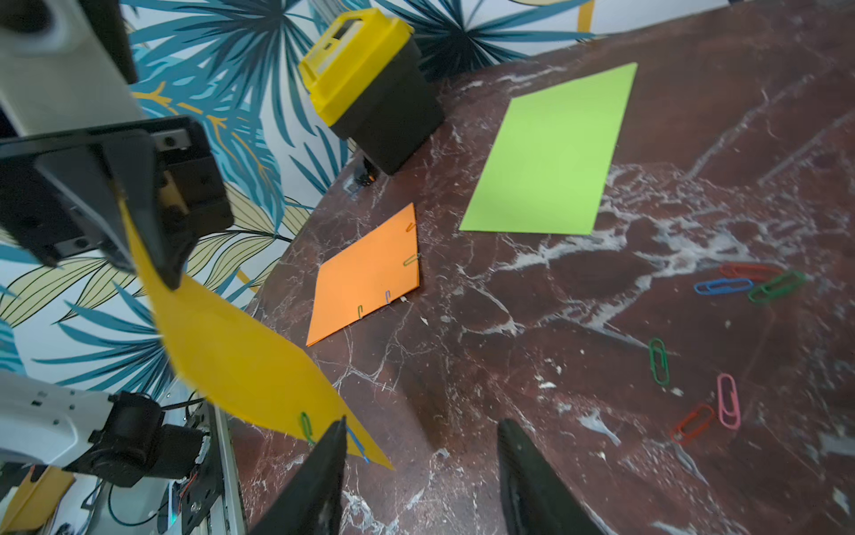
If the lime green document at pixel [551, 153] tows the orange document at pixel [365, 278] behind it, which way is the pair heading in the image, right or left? right
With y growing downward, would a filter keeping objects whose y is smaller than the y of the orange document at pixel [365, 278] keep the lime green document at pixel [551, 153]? yes
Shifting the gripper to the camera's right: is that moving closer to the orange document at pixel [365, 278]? no
